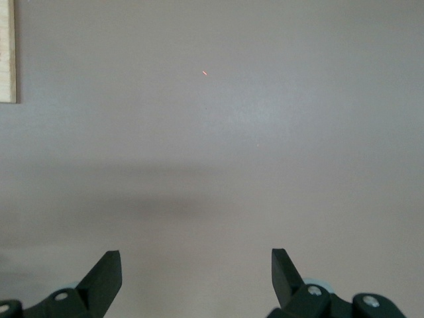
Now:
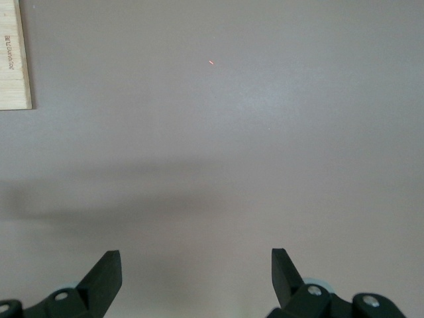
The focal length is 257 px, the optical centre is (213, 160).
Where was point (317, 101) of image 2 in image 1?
[308, 121]
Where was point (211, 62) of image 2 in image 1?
[204, 73]
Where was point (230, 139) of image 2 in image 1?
[217, 152]
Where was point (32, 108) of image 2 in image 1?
[16, 102]
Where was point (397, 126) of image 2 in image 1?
[386, 153]
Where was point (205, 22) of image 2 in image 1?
[201, 32]
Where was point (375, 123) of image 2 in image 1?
[365, 148]
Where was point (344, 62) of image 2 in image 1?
[338, 85]
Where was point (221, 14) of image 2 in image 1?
[219, 25]
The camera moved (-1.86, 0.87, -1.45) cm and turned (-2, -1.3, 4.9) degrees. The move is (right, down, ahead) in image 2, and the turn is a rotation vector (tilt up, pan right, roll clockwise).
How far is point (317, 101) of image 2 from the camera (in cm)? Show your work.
Same point in image 1: (308, 121)
Lens distortion: small
Without the rotation = (308, 121) rotated by (2, 1.3, -4.9) degrees = (311, 103)
Disparity in x = 311 − 317 = -6 px, too small to triangulate
Estimated depth ≈ 56.8 cm
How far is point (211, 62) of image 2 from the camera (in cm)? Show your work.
Same point in image 1: (204, 73)
Lens distortion: small
Without the rotation = (204, 73) rotated by (2, 1.3, -4.9) degrees = (202, 64)
Disparity in x = 202 − 211 = -9 px, too small to triangulate
Estimated depth ≈ 56.1 cm
